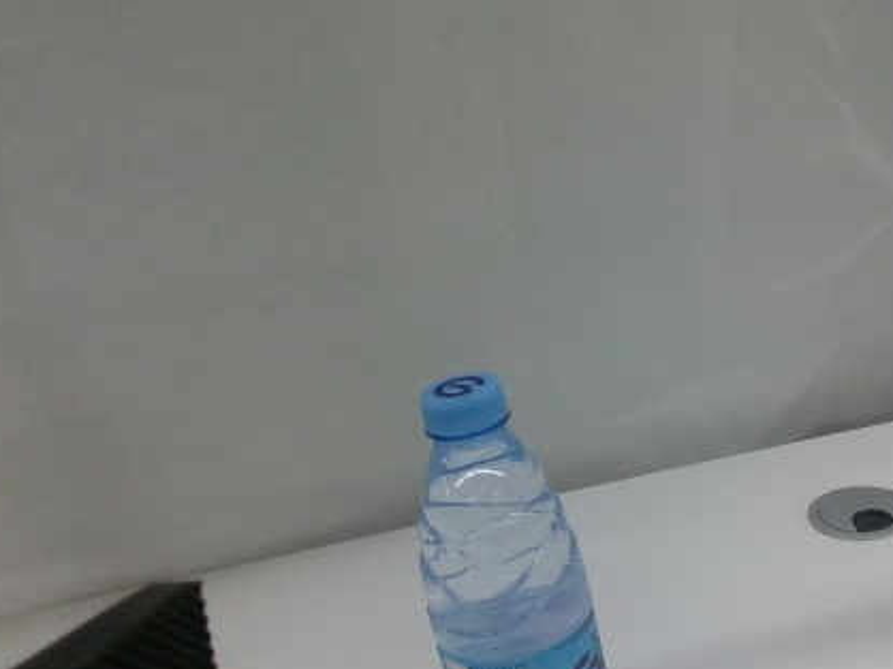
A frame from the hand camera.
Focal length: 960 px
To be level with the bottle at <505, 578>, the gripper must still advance 224 millimetres.
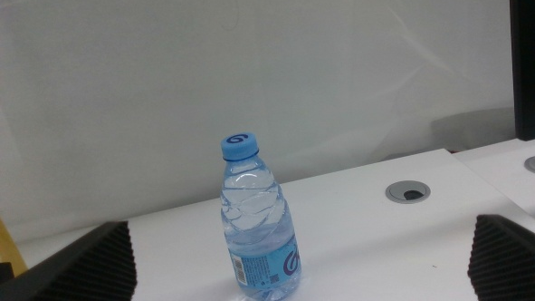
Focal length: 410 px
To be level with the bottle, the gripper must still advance 224 millimetres.
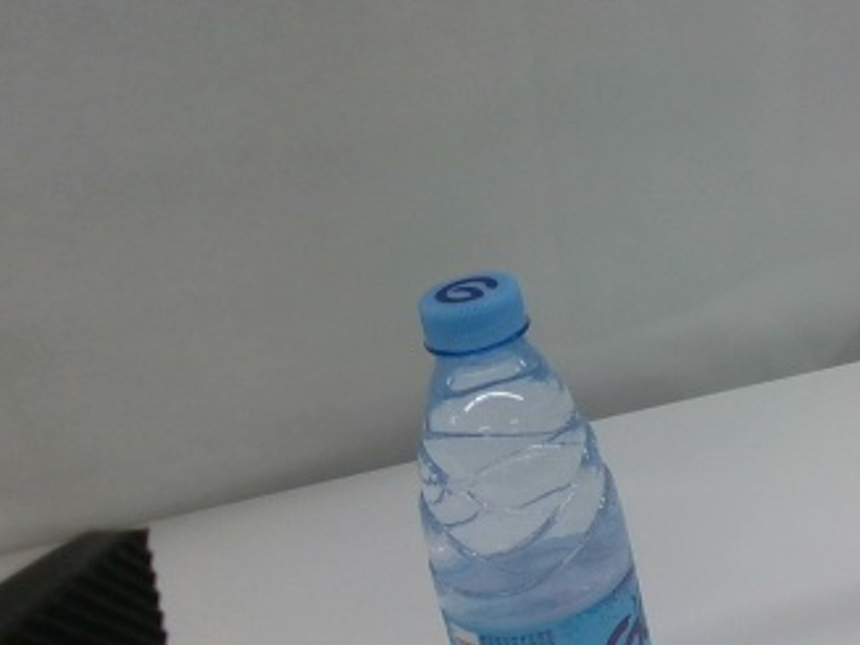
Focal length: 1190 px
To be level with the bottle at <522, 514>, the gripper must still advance 225 millimetres.
